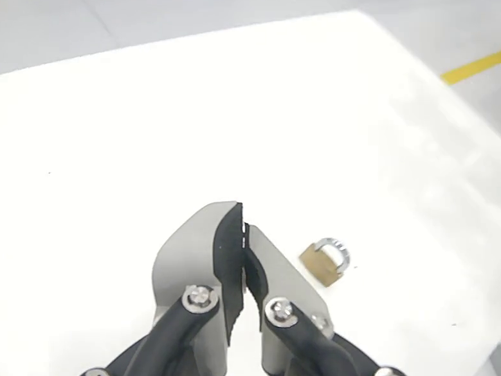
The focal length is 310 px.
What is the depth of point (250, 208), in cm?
35.8
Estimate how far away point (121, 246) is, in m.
0.30
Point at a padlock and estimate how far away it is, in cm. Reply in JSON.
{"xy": [326, 263], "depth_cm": 30.5}
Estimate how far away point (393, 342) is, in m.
0.32
